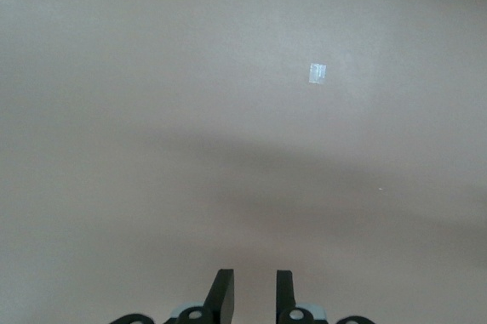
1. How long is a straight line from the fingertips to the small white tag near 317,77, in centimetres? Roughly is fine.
43
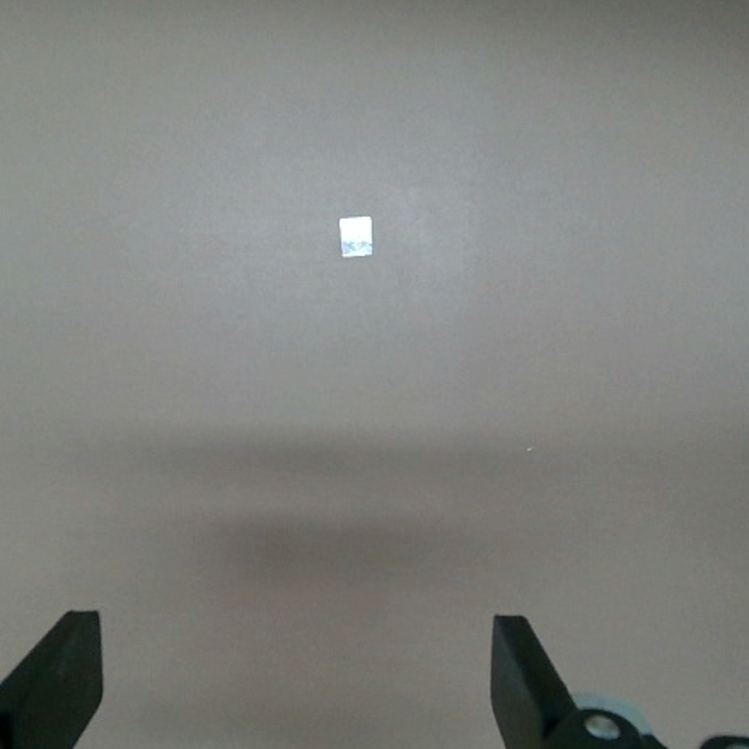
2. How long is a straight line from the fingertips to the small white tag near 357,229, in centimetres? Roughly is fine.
40
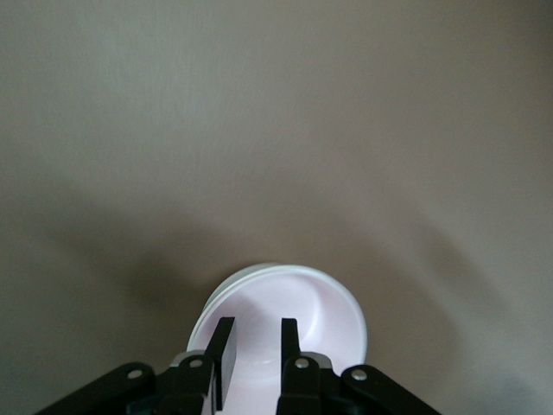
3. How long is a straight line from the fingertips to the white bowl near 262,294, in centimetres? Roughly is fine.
7
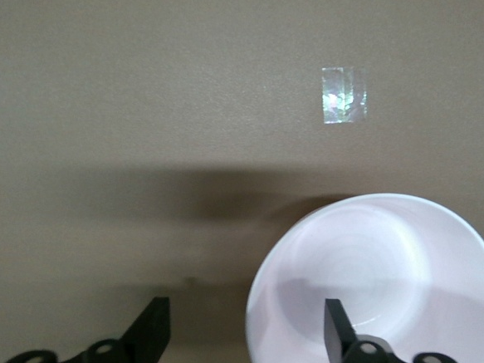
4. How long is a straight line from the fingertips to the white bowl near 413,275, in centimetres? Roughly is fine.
10
